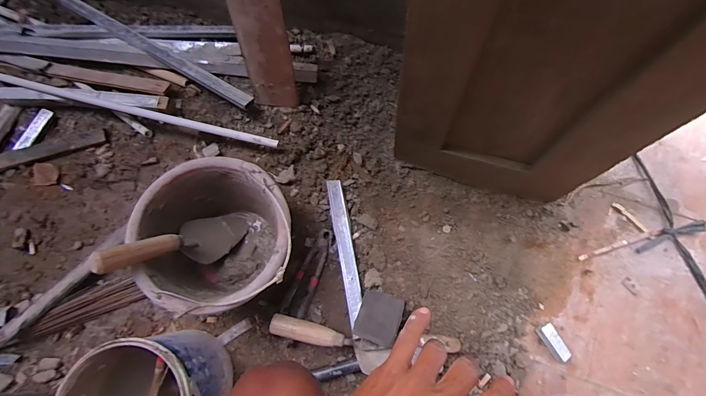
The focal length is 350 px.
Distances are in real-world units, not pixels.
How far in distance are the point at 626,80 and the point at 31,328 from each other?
1.006 m

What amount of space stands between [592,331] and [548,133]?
41.6 cm

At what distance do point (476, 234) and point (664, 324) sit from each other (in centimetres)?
39.0

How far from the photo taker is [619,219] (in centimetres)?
74.5

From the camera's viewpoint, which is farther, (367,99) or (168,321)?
(367,99)

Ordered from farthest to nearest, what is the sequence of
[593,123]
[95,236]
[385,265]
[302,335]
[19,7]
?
[19,7] → [95,236] → [385,265] → [302,335] → [593,123]

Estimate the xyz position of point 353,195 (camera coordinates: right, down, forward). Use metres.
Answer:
(0.001, -0.004, 0.710)

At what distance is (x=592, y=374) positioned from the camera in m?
0.654

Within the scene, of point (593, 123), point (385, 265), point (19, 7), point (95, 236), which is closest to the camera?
point (593, 123)

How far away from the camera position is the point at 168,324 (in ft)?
2.169

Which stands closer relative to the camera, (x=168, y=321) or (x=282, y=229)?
(x=282, y=229)

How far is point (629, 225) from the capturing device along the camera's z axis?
2.426ft

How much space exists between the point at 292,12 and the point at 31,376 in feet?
2.786

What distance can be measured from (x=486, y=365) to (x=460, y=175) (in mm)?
378

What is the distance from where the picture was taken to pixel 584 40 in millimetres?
370

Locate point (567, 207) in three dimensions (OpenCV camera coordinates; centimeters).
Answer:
(46.9, 2.1, 76.1)

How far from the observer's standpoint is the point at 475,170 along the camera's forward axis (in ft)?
2.414

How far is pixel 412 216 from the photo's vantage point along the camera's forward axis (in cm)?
74.8

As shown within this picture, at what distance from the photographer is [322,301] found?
0.648m

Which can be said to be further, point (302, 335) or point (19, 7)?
point (19, 7)

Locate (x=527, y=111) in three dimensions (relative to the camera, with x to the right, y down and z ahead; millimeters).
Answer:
(257, -128, 510)

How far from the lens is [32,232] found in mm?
712

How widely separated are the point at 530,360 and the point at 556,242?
245 mm
